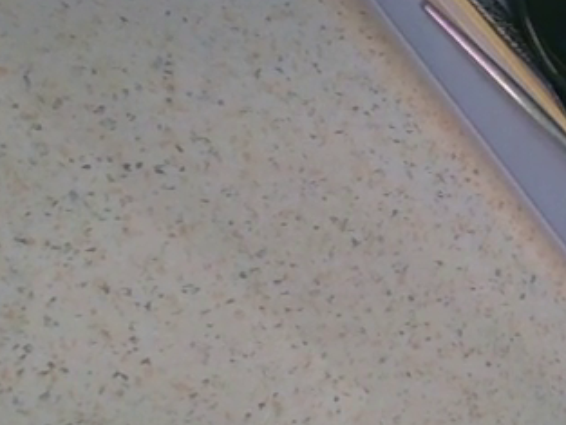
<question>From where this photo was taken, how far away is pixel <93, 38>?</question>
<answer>24.5 cm</answer>
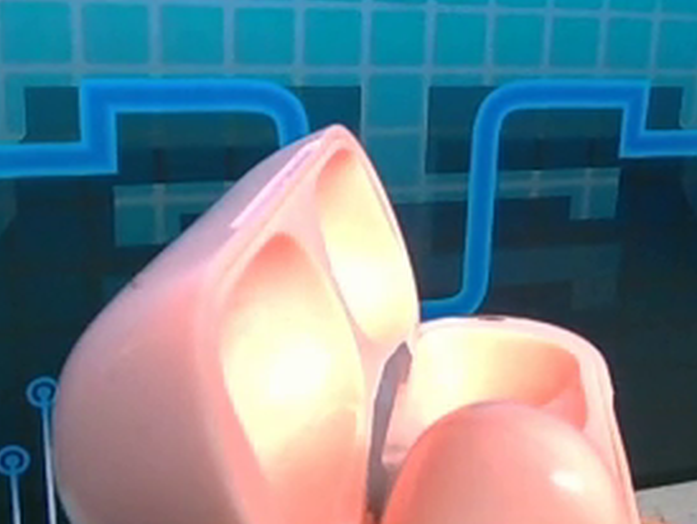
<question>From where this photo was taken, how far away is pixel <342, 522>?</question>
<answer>6.4 cm</answer>
